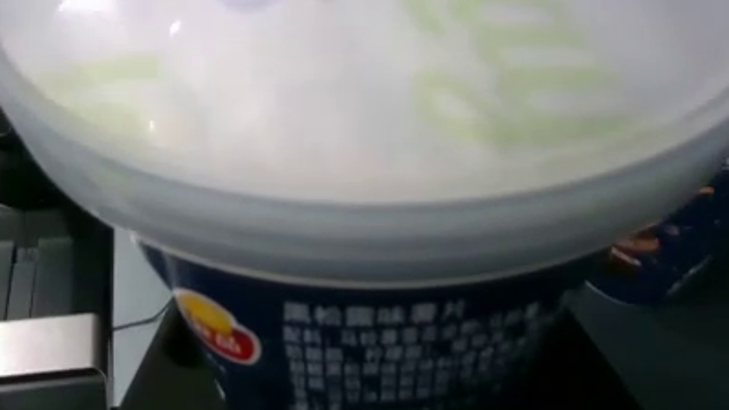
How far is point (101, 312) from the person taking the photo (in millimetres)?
461

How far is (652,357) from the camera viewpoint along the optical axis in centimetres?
33.7

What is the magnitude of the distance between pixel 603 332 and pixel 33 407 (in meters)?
0.385

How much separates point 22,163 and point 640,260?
446 millimetres

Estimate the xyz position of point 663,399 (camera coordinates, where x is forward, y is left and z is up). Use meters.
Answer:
(0.322, -0.151, -0.100)

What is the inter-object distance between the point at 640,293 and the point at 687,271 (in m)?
0.029

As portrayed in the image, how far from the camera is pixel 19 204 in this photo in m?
0.493

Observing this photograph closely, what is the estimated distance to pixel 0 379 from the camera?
0.409 m

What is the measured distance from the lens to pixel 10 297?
1.466 ft

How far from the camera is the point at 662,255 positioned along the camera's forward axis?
1.011 ft

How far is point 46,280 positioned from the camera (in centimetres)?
46.3

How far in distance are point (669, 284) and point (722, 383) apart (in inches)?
2.42

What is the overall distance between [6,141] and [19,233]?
85 millimetres

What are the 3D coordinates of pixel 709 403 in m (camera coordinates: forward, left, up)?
(0.325, -0.175, -0.102)

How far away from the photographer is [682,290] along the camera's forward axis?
13.23 inches

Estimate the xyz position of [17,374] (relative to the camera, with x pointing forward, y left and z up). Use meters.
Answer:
(0.412, 0.252, -0.124)

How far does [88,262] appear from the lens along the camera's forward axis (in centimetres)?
48.4

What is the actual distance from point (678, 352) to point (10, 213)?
1.659 feet
